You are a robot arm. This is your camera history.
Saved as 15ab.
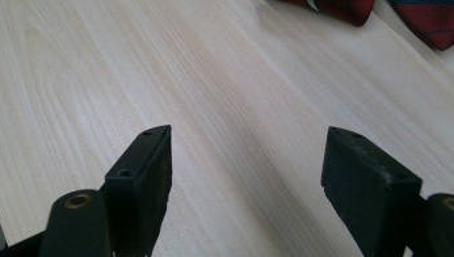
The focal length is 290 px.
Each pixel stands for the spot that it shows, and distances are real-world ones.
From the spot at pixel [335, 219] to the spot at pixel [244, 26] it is 12.0cm.
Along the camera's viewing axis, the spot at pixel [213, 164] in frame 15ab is 15.8cm out.
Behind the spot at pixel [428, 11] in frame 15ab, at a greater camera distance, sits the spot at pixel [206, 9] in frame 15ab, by 3.4cm.
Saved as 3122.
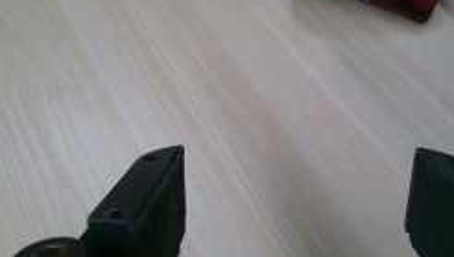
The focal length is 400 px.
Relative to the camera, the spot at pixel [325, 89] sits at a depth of 17.3cm.
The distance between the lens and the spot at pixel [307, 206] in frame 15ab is 14.6cm.
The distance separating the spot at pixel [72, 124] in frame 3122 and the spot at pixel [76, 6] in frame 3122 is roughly 6.5cm.
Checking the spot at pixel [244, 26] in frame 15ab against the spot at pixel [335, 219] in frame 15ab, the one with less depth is the spot at pixel [335, 219] in frame 15ab.
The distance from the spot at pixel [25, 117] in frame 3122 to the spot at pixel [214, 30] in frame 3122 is 10.2cm.
